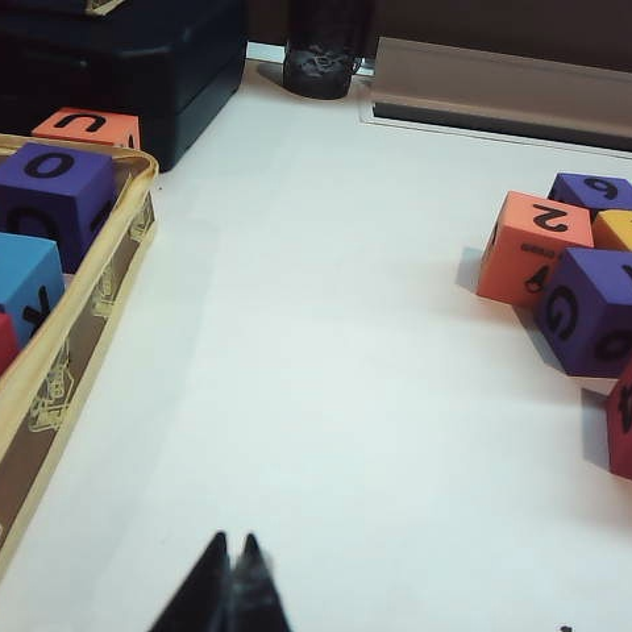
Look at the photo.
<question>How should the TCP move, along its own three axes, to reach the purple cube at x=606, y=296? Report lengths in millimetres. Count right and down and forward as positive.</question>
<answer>163, 56, 203</answer>
